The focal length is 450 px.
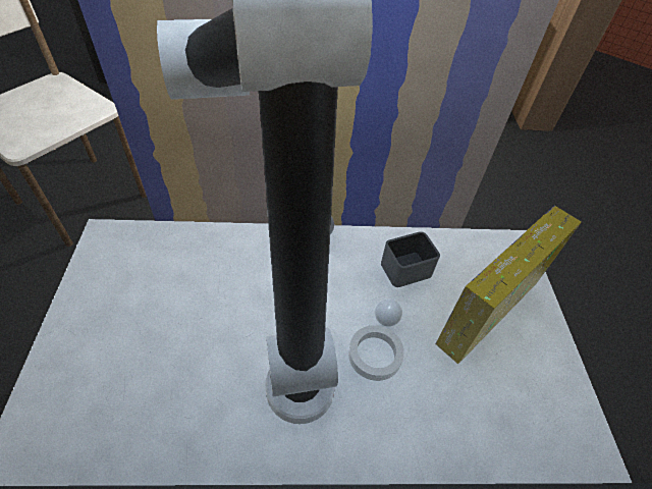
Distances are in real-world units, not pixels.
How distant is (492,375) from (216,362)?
1.755 feet

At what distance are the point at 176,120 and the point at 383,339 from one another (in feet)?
2.783

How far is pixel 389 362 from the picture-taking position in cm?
87.3

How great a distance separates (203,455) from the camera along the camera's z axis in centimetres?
74.6

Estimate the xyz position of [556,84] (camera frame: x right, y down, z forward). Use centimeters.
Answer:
(121.4, -84.4, 234.2)

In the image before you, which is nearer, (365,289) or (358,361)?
(358,361)

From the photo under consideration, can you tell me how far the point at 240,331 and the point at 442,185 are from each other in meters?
0.882

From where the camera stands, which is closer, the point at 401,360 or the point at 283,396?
the point at 283,396

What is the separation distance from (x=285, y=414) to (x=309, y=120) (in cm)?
54.6

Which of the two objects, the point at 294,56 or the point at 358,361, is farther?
the point at 358,361

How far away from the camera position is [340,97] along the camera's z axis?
1215 millimetres

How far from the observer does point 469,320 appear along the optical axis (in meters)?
0.782

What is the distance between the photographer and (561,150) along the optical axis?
2.463 meters

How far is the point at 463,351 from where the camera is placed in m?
0.844

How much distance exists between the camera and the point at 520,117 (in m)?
2.572

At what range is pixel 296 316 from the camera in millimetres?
593

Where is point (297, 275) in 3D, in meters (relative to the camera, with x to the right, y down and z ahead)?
(-0.034, 0.038, 0.538)
